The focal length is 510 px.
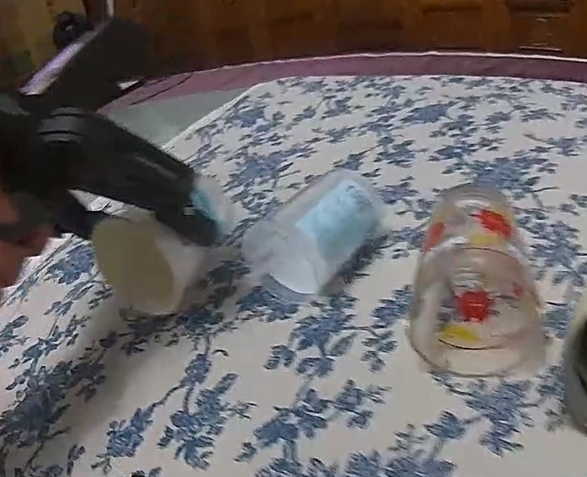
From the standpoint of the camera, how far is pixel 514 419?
0.211m

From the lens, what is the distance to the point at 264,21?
4.996 feet

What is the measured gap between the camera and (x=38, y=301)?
42.0 centimetres

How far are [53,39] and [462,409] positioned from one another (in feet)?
6.509

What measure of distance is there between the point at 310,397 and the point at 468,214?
12.6 centimetres

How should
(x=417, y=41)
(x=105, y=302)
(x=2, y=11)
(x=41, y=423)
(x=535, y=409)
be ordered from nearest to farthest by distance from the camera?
(x=535, y=409) → (x=41, y=423) → (x=105, y=302) → (x=417, y=41) → (x=2, y=11)

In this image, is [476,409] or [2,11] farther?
[2,11]

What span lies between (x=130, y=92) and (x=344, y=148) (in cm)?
143.3

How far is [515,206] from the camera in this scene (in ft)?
1.178

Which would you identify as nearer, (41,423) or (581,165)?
(41,423)

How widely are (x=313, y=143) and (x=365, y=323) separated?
292 mm

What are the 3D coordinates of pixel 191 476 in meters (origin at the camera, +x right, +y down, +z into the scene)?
(-0.054, 0.115, 0.232)

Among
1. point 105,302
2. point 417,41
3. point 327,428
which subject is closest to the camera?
point 327,428

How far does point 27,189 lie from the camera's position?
0.228m

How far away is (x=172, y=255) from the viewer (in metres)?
0.304

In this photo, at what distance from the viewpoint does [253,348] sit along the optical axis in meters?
0.299

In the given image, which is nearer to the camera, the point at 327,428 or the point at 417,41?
the point at 327,428

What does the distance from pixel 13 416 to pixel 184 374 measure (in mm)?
137

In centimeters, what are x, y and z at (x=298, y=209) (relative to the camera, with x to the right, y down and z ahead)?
(0.3, -1.8, 31.2)

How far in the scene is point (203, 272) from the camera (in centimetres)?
38.5

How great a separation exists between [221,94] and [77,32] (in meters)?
1.161

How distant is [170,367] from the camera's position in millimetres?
303

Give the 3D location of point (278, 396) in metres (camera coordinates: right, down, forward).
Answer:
(-0.009, 0.083, 0.262)
